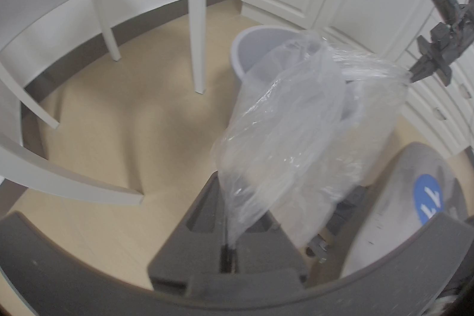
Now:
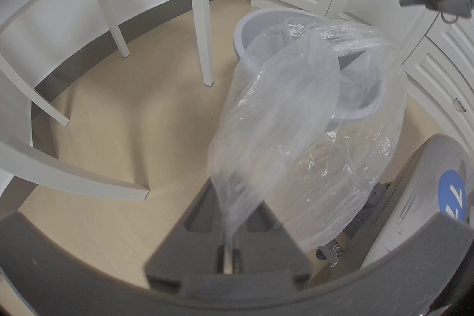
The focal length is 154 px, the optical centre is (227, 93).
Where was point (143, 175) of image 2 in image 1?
[137, 180]
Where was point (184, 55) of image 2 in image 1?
[176, 62]
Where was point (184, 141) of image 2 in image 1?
[177, 147]
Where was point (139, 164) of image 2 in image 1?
[132, 169]
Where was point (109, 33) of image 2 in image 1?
[101, 35]
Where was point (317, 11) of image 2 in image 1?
[304, 24]
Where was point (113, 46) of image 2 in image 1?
[104, 49]
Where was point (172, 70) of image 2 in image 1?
[164, 77]
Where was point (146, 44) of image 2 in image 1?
[137, 49]
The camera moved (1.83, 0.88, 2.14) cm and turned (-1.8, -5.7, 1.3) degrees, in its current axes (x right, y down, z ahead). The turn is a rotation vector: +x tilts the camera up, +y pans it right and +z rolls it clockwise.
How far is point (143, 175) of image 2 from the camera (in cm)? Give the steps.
Match in image 1: (137, 180)
Lens distortion: too large to triangulate
Depth by eye ≈ 29.5 cm
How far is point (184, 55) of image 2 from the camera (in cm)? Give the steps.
Match in image 1: (176, 62)
Lens distortion: small
Corrected for the turn = (176, 62) rotated by (1.8, 5.7, -1.3) degrees = (192, 59)
Parallax in x = 192 - 184 = 8 px, too small to triangulate
Depth by eye ≈ 52.5 cm
